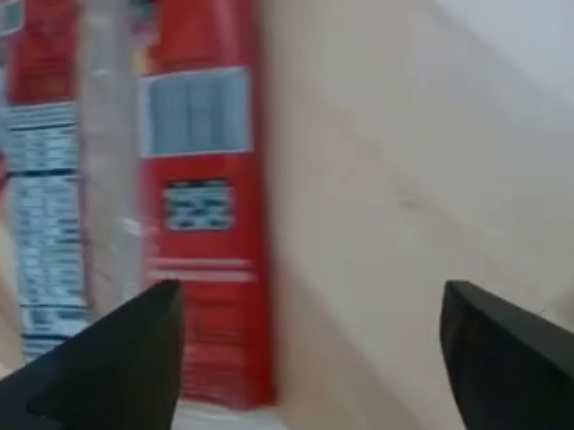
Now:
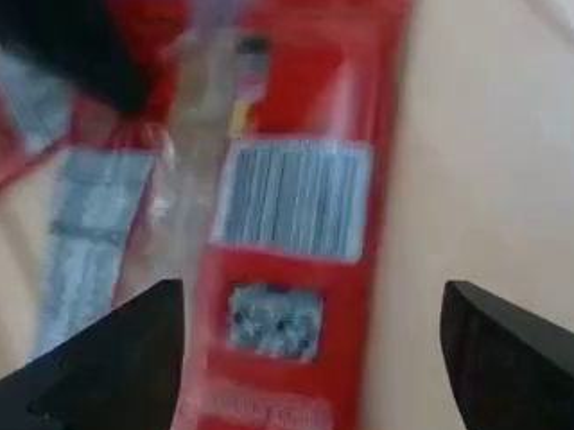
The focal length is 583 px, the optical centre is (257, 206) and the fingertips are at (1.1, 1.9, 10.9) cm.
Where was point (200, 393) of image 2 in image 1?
[155, 267]
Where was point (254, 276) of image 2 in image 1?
[178, 177]
